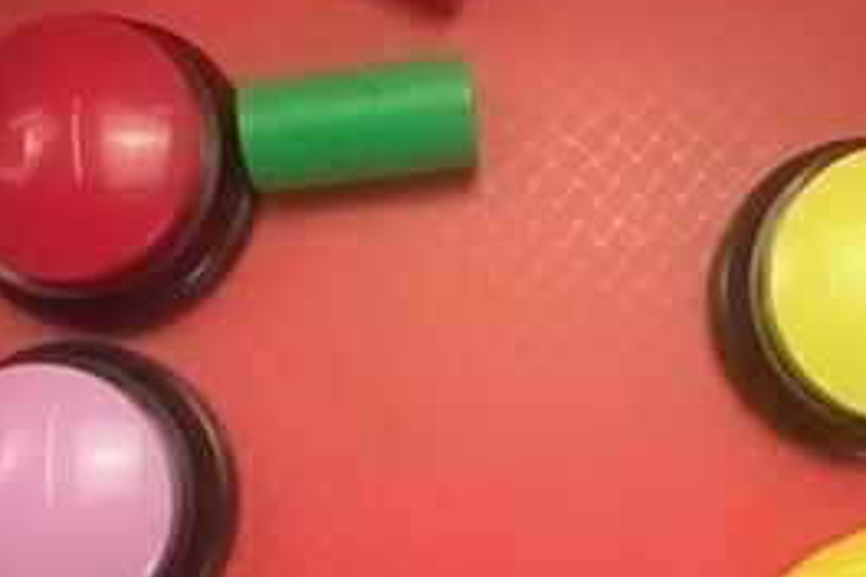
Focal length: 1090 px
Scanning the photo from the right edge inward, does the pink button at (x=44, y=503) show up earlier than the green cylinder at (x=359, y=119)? No.
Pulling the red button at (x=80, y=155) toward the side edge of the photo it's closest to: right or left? Left.
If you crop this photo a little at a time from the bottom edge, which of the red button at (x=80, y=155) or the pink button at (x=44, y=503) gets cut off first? The pink button.
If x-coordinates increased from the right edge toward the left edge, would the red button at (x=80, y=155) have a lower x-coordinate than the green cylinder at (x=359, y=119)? No.
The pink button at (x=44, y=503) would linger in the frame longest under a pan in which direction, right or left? Left.
